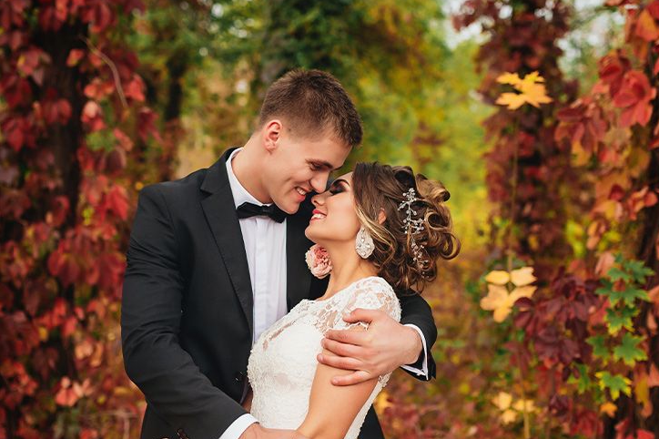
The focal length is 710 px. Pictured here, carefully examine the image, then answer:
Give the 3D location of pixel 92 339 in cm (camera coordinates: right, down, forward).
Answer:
(-130, 65, 382)

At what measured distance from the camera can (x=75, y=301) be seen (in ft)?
12.8

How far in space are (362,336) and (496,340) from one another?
3.59 meters

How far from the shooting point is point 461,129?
55.0 feet

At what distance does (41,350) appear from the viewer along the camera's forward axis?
375 centimetres

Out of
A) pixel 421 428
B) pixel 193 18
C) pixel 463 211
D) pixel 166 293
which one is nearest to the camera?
pixel 166 293

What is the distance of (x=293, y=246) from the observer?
2726 millimetres

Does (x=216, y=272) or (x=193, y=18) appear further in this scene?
(x=193, y=18)

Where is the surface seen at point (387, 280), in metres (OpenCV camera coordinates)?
(0.21, 0.22, 2.55)

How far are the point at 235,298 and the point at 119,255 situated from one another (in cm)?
144

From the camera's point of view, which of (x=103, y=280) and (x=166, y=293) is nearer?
(x=166, y=293)

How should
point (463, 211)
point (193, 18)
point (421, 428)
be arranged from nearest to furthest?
point (421, 428), point (193, 18), point (463, 211)

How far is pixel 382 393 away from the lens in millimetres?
4343

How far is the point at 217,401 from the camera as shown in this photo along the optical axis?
6.78 ft

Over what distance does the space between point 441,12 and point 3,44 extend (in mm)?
7218

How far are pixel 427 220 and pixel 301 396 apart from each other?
0.75 metres

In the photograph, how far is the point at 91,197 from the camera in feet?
11.6

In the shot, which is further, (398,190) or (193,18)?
(193,18)

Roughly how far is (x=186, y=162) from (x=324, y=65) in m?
6.03

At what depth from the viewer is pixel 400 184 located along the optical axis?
2.53 meters

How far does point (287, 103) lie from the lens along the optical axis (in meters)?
2.61

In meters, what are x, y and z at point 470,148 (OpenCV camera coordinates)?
(3.24, -1.63, 16.53)

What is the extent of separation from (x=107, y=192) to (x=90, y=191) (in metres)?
0.09
